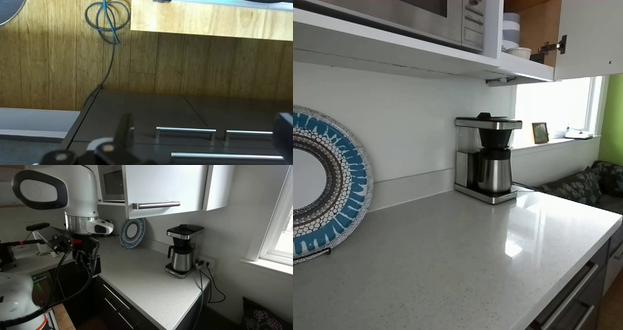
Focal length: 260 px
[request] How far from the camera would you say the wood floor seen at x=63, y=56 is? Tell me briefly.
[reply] It's about 4.4 ft away.
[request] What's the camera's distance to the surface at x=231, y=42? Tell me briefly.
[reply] The camera is 4.4 ft from the surface at x=231, y=42.
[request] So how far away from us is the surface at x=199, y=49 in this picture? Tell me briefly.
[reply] The depth is 4.4 ft.
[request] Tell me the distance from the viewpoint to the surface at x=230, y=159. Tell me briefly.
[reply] Looks like 1.9 ft.
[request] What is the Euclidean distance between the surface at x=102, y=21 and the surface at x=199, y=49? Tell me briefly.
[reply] Approximately 1.7 ft.
